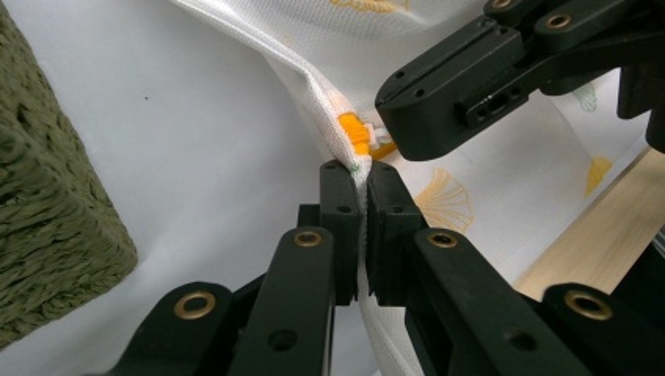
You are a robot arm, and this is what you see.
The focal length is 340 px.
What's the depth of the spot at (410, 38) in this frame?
20.6 centimetres

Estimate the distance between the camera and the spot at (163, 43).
17.5 centimetres

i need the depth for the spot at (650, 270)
21.0 centimetres

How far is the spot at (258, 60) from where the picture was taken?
18.2 centimetres

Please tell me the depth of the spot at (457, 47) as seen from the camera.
9.5 centimetres

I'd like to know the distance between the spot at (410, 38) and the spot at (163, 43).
13.9 centimetres

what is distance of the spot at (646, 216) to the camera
22.4 centimetres

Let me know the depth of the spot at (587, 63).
8.5 centimetres

